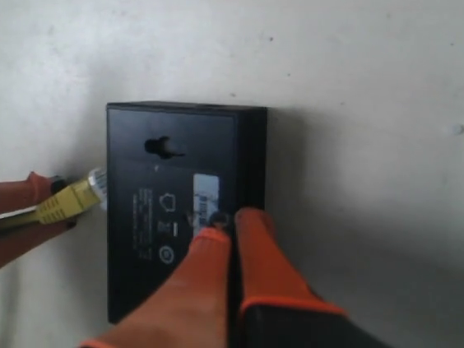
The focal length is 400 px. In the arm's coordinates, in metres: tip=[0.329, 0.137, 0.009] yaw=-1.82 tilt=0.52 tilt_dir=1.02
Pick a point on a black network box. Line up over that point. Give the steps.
Black network box: pixel (186, 162)
Going straight down, the gripper lands at: (269, 211)
Error right in the picture ≈ -0.016 m
Error up in the picture ≈ 0.022 m
Picture right, in the arm's axes = (cos(yaw), sin(yaw)) = (cos(-1.82), sin(-1.82)) = (-0.247, -0.969)
Picture up, in the arm's axes = (-sin(yaw), cos(yaw)) = (0.969, -0.247)
Move = error right * picture right + error up * picture up = -0.016 * (-0.247, -0.969) + 0.022 * (0.969, -0.247) = (0.025, 0.010) m
Goal = tip + move = (0.329, 0.137) + (0.025, 0.010) = (0.354, 0.147) m
Distance to move = sqrt(0.025^2 + 0.010^2) = 0.027 m
Already lined up (within 0.02 m)? 0.027 >= 0.02, so no
